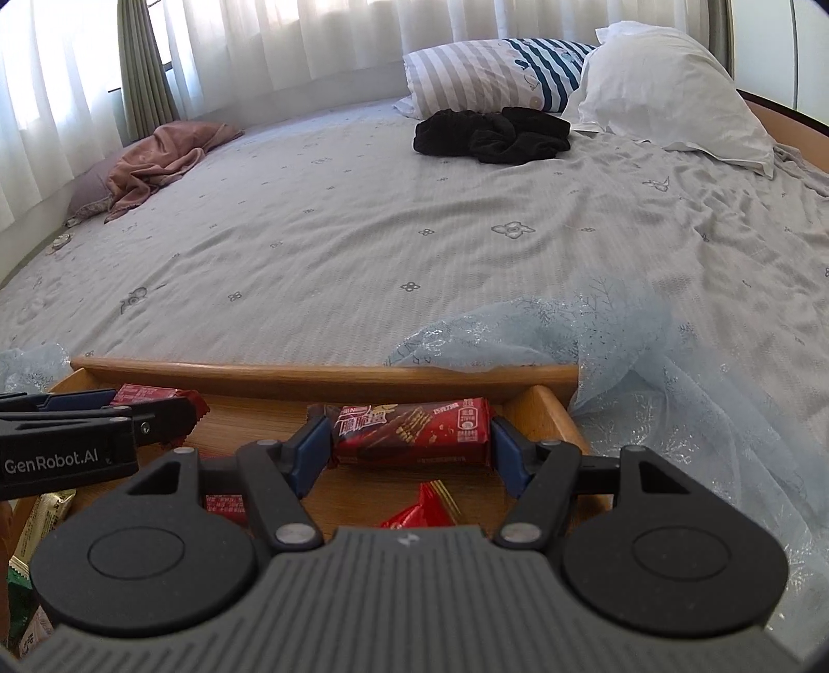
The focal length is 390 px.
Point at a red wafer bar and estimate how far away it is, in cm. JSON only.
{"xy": [430, 430], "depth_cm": 13.6}
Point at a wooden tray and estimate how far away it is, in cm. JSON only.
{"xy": [254, 403], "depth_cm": 19.8}
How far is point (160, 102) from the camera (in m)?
1.087
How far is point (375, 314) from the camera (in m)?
0.263
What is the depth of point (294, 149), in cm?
76.8
